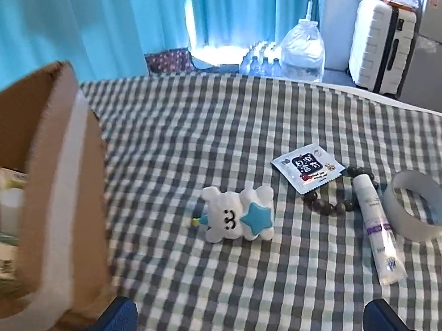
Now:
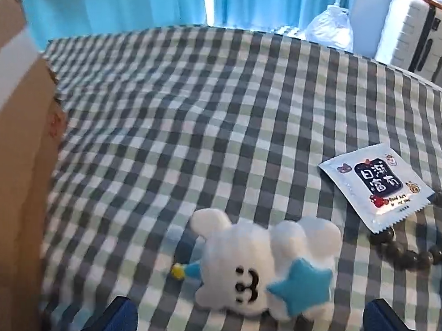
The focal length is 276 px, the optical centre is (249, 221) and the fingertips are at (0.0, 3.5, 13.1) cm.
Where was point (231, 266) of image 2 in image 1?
[221, 209]
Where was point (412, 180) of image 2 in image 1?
[330, 163]
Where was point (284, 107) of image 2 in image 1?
[249, 129]
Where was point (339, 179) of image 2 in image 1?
[282, 168]
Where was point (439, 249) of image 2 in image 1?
[350, 201]
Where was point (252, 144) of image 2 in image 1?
[231, 154]
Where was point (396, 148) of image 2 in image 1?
[323, 145]
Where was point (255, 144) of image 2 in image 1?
[232, 153]
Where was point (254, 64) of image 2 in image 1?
[229, 101]
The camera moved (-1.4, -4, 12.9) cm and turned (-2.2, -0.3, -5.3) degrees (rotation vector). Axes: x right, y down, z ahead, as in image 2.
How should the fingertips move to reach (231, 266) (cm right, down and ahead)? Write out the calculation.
Same point in image 1: (221, 209)
Lens distortion: small
Without the rotation = (221, 209) rotated by (2.2, 0.3, 5.3) degrees = (224, 196)
Parallax in y = 196 − 266 = -70 px
Pixels from centre = 196 − 221 = -25 px
Depth = (focal length × move down − pixels from centre × move ahead) / parallax = (276 × (-4) − (-25) × 12.9) / (-70) = (-1104 − (-322.5)) / (-70) = -781.5 / (-70) = 11.2 cm
Right of the camera = (x − centre x) × depth / focal length = (231 − 249) × 11.2 / 276 = -0.7 cm
Down from the camera = (y − centre y) × depth / focal length = (266 − 221) × 11.2 / 276 = 1.8 cm
Offset = (right, down, depth) − fingertips = (-0.7, 1.8, 11.2) − (0.0, 3.5, 13.1) = (-0.7, -1.7, -1.9) cm
Between the fingers? no
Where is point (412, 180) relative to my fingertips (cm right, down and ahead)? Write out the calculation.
Same point in image 1: (330, 163)
Lens distortion: too large to triangulate
Depth ≈ 16.7 cm
Right of the camera ≈ 11.4 cm
Down from the camera ≈ -2.8 cm
Offset = (right, down, depth) − fingertips = (11.4, -2.8, 16.7) − (0.0, 3.5, 13.1) = (11.4, -6.3, 3.6) cm
Between the fingers? no
